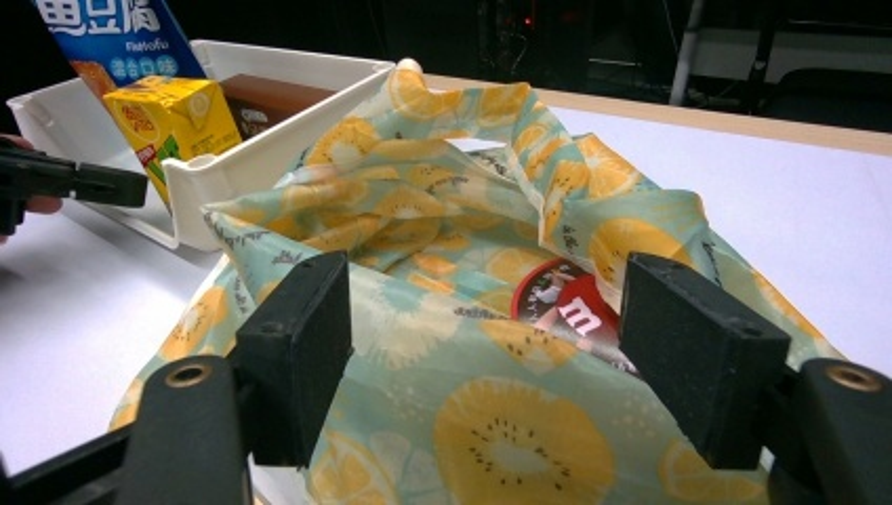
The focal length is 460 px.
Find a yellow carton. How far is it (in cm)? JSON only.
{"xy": [171, 114], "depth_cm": 29.8}
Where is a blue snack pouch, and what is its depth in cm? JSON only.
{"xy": [123, 41], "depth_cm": 36.2}
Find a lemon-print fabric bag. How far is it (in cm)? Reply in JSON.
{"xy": [484, 415], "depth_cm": 12.4}
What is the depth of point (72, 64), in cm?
39.2
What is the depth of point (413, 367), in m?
0.131
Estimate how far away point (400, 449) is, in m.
0.136
